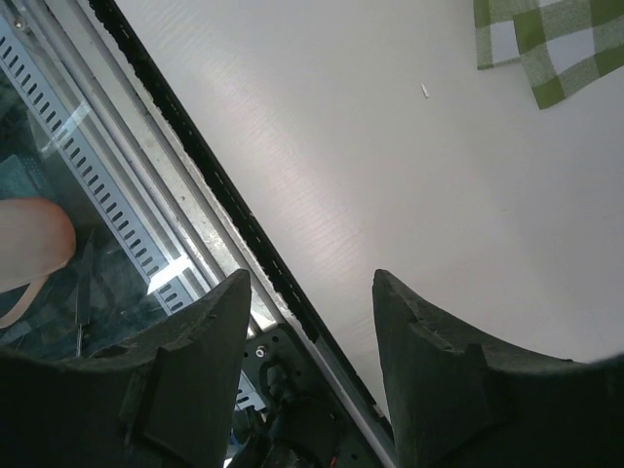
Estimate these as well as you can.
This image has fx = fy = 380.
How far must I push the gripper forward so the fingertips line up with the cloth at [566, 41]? Around 0.177 metres to go.
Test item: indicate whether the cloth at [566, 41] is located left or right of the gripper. Right, that's it.
